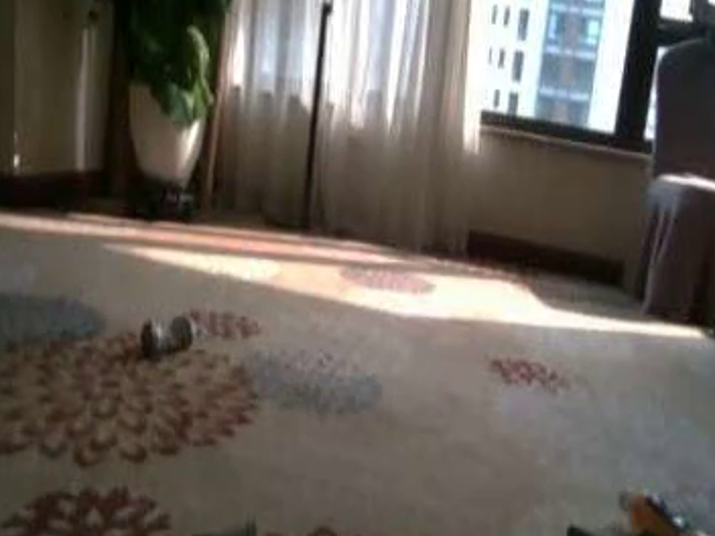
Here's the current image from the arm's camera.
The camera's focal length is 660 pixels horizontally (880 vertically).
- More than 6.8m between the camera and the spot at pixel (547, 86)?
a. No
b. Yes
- a
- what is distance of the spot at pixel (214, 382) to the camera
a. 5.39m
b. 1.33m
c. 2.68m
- b
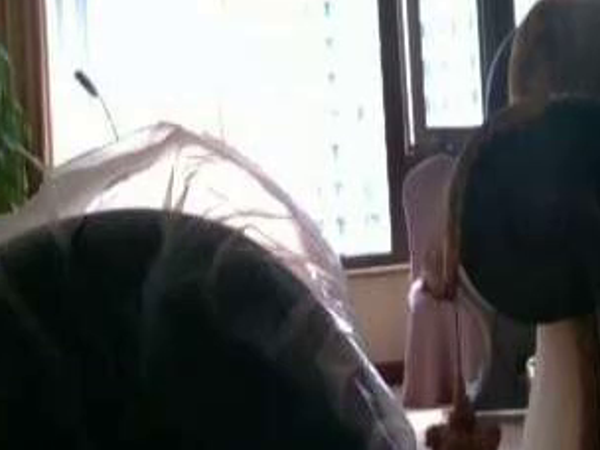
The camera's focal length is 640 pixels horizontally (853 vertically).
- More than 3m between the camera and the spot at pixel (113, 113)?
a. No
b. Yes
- b
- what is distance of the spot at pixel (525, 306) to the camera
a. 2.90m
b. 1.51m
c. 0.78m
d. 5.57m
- c
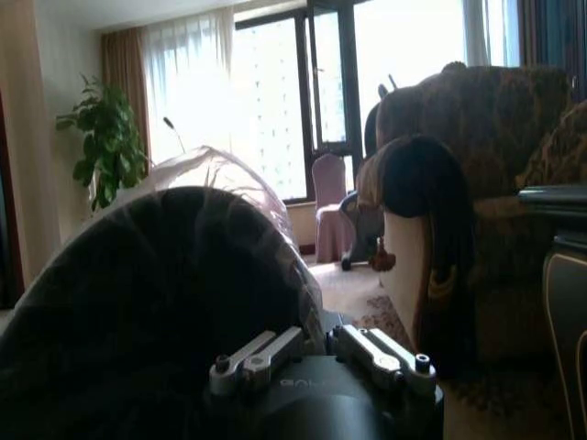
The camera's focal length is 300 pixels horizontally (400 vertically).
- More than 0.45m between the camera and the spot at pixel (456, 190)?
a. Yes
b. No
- a
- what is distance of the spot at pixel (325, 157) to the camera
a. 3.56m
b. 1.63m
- a
